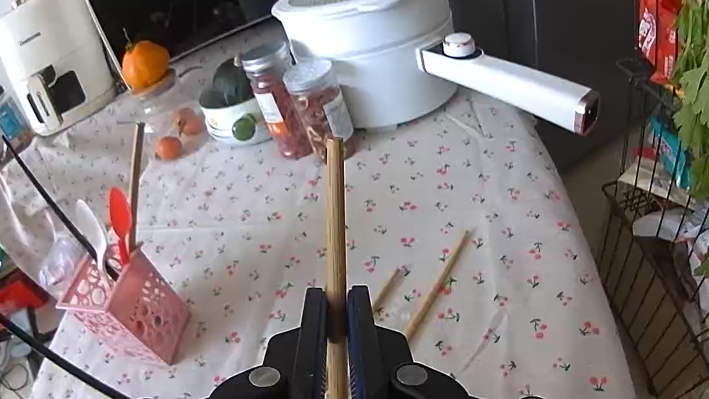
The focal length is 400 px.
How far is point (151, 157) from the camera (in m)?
0.641
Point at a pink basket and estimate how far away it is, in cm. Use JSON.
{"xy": [141, 318], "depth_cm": 30.3}
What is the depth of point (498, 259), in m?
0.323
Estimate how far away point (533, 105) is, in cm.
32.8
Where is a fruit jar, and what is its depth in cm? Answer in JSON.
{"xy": [312, 86], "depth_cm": 41.9}
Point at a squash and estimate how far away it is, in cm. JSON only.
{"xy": [144, 63], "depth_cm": 52.3}
